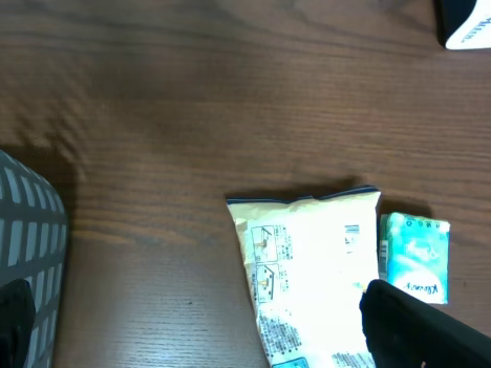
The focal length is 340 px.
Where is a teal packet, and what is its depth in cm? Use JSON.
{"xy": [414, 236], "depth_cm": 29.7}
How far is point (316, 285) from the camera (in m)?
0.284
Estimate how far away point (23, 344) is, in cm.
9.3
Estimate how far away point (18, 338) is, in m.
0.091
